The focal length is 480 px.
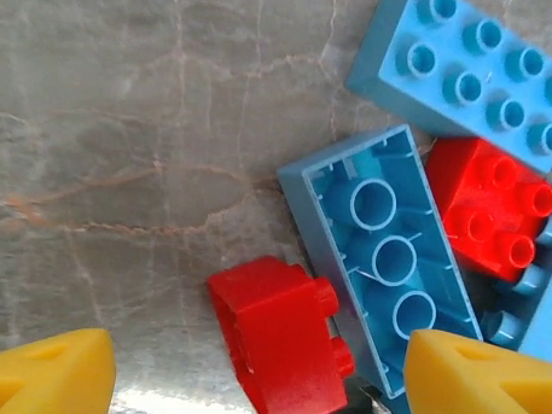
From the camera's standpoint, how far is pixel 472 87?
13.0 centimetres

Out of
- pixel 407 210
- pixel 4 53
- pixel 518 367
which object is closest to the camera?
pixel 518 367

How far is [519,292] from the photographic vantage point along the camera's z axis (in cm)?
14.2

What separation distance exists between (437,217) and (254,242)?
0.049m

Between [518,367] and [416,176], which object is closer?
[518,367]

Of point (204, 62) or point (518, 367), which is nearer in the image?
point (518, 367)

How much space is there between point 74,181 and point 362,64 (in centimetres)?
8.5

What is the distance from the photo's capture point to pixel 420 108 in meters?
0.131

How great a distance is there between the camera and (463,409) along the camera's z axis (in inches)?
2.90

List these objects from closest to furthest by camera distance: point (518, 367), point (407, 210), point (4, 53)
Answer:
point (518, 367), point (4, 53), point (407, 210)

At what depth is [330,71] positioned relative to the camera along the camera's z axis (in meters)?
0.138

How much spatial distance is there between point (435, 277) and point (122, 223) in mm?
86

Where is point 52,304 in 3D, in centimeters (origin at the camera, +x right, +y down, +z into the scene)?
(-5.6, 2.5, 11.9)

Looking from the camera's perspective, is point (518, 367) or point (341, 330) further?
point (341, 330)

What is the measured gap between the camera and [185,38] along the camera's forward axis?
124 mm

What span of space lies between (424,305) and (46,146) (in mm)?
106

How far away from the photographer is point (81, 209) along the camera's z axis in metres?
0.119

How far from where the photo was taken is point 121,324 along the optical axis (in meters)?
0.125

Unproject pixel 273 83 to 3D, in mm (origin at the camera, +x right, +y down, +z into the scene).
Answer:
(-1, -35, 133)

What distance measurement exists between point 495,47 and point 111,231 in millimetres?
113

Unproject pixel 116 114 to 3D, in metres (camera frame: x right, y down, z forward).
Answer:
(-0.041, -0.024, 0.120)

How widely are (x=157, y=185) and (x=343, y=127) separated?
0.186 ft

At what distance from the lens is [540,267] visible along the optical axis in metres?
0.140
